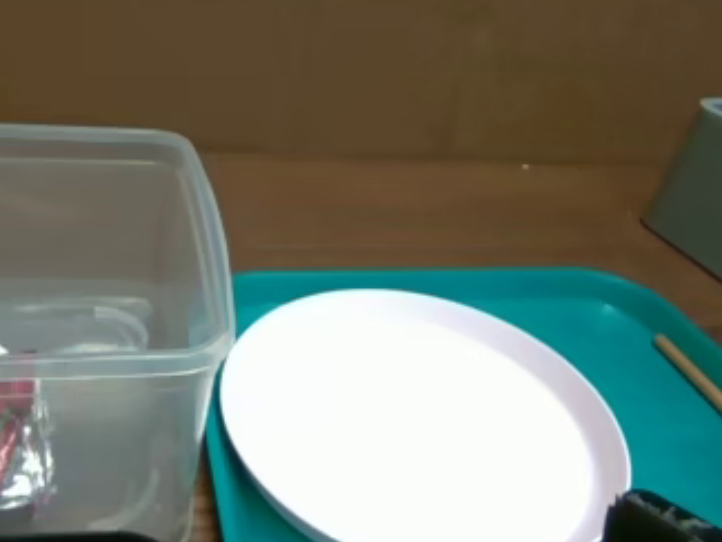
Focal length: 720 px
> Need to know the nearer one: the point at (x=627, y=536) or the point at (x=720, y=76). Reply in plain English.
Between the point at (x=627, y=536) and the point at (x=720, y=76), the one that comes first in depth is the point at (x=627, y=536).
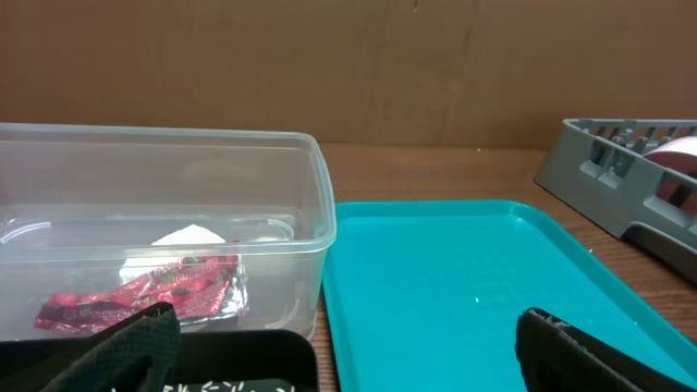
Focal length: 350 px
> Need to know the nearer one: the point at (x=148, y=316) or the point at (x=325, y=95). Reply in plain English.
Between the point at (x=148, y=316) and the point at (x=325, y=95), the one that comes first in depth is the point at (x=148, y=316).
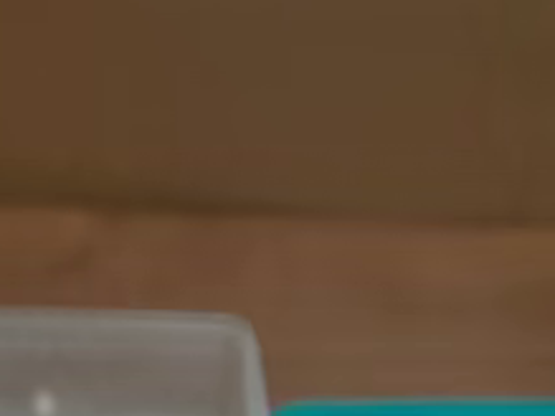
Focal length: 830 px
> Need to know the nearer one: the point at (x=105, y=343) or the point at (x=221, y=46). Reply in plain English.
Between the point at (x=105, y=343) and the point at (x=221, y=46), the one that comes first in depth is the point at (x=105, y=343).
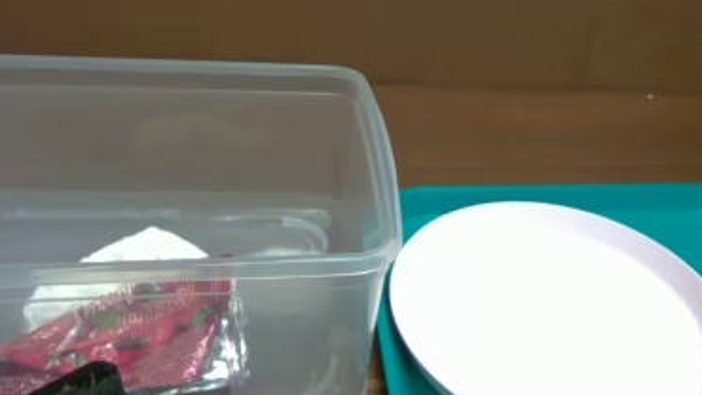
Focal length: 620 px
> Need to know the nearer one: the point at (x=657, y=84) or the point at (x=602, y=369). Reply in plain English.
Between the point at (x=657, y=84) and the point at (x=602, y=369), the one that comes first in depth is the point at (x=602, y=369).
